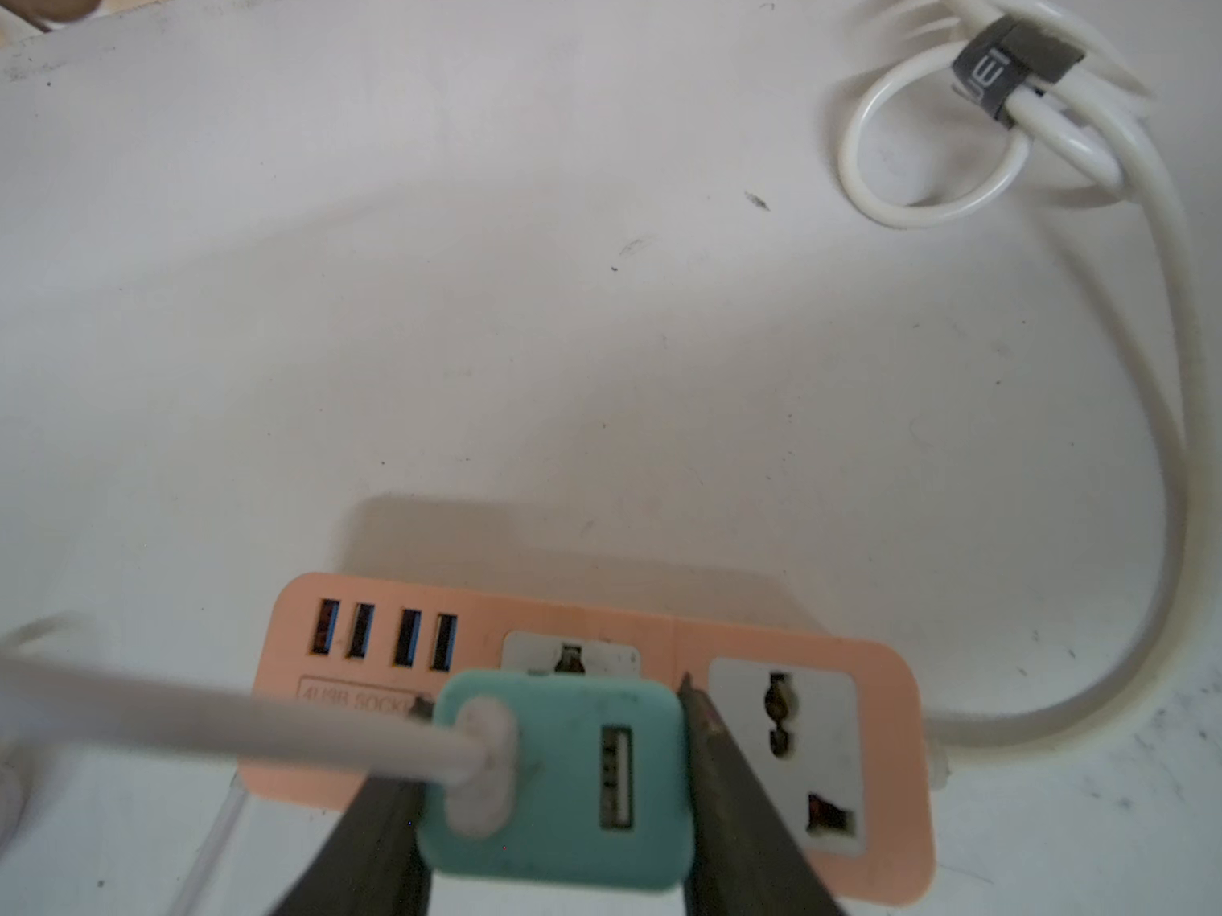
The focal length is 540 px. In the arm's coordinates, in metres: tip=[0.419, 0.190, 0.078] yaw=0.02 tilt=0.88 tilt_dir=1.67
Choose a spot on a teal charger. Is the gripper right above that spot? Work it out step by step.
Teal charger: pixel (600, 827)
Going straight down, the gripper lands at: (550, 732)
Error right in the picture ≈ 0.009 m
Error up in the picture ≈ -0.009 m
Picture right, in the arm's axes = (cos(yaw), sin(yaw)) = (cos(0.02), sin(0.02)) = (1.000, 0.020)
Picture up, in the arm's axes = (-sin(yaw), cos(yaw)) = (-0.020, 1.000)
Move = error right × picture right + error up × picture up = 0.009 × (1.000, 0.020) + (-0.009) × (-0.020, 1.000) = (0.009, -0.009) m
Target = tip + move = (0.419, 0.190) + (0.009, -0.009) = (0.428, 0.181) m
Distance to move = √(0.009² + (-0.009)²) = 0.013 m
Lined up (within 0.02 m)? 0.013 < 0.02, so yes
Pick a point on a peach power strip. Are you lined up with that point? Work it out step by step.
Peach power strip: pixel (815, 700)
Going straight down, the gripper lands at: (550, 732)
Error right in the picture ≈ 0.059 m
Error up in the picture ≈ 0.004 m
Picture right, in the arm's axes = (cos(yaw), sin(yaw)) = (cos(0.02), sin(0.02)) = (1.000, 0.020)
Picture up, in the arm's axes = (-sin(yaw), cos(yaw)) = (-0.020, 1.000)
Move = error right × picture right + error up × picture up = 0.059 × (1.000, 0.020) + 0.004 × (-0.020, 1.000) = (0.059, 0.005) m
Target = tip + move = (0.419, 0.190) + (0.059, 0.005) = (0.478, 0.195) m
Distance to move = √(0.059² + 0.005²) = 0.059 m
Lined up (within 0.02 m)? 0.059 ≥ 0.02, so no
